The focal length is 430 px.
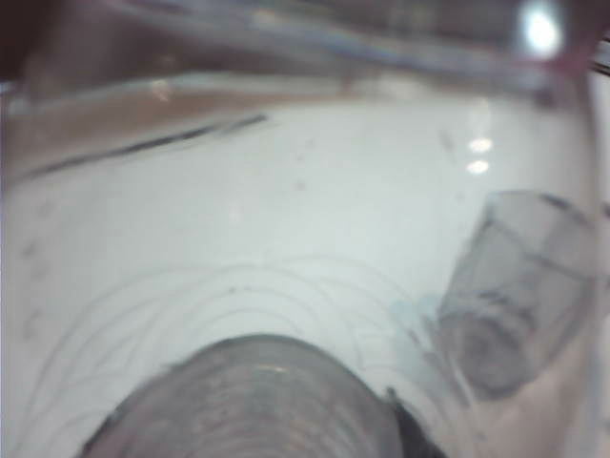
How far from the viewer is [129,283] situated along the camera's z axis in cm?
41.8

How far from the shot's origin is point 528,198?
10.15 inches

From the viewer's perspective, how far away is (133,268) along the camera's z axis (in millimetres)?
431
